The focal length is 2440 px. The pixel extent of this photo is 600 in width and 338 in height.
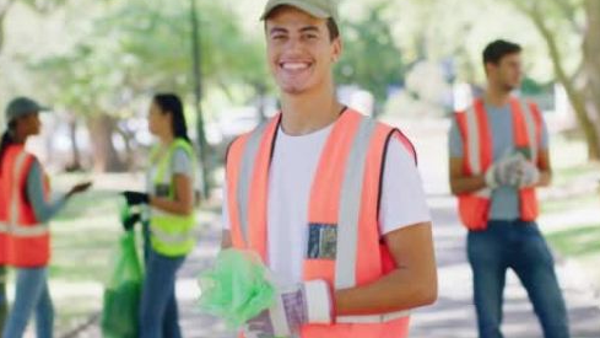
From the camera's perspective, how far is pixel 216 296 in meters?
5.79

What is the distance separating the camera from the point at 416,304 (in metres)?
5.98

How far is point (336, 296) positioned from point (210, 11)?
6202cm

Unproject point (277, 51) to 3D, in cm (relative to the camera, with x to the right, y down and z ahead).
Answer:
(-6, -30, 610)

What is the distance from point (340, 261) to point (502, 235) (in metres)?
7.24

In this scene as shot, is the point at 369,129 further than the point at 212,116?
No

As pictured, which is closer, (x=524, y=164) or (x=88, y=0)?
(x=524, y=164)

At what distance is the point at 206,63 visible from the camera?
66767 millimetres

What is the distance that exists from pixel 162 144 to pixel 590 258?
43.2ft

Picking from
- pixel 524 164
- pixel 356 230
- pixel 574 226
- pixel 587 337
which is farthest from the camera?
pixel 574 226

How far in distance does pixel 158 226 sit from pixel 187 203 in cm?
22

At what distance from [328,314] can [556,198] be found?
39652mm

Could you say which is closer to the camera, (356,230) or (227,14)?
(356,230)

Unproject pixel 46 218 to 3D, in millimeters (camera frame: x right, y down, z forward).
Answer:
(-1499, 290, 14403)

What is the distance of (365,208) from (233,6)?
70782 mm

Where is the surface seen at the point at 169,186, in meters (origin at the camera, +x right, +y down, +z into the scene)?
(-0.77, 0.10, 14.43)

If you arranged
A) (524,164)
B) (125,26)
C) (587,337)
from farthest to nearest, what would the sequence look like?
(125,26)
(587,337)
(524,164)

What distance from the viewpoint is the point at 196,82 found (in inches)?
2020

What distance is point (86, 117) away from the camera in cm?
7089

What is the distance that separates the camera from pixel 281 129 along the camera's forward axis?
6264 millimetres

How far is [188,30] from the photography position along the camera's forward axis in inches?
2474

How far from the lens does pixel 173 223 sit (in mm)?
14392

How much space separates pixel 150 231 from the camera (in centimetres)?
1447
